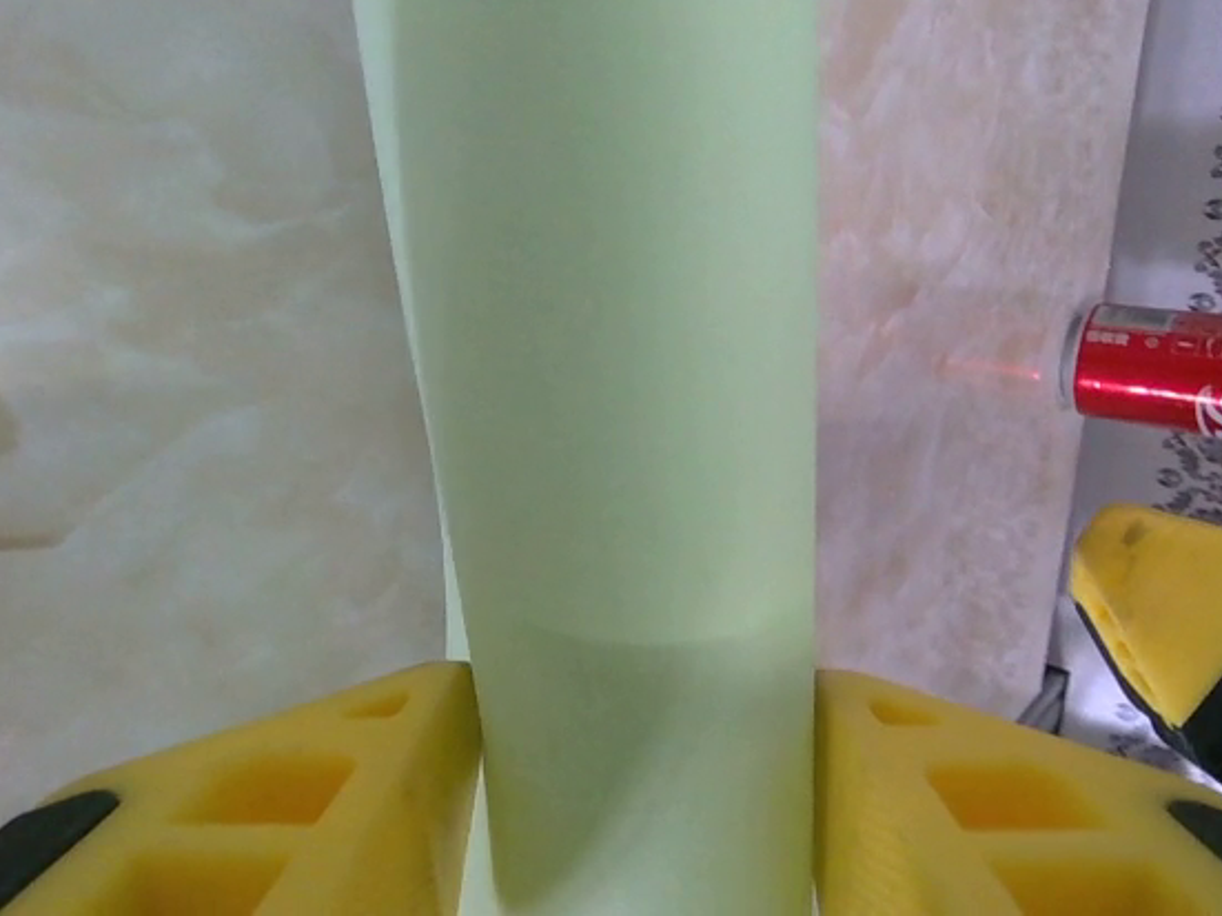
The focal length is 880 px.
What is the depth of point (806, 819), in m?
0.086
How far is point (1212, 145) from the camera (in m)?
0.544
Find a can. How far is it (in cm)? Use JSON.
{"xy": [1212, 373], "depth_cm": 44.1}
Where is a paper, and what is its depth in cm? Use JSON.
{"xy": [586, 23], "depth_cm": 6.1}
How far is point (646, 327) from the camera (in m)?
0.066
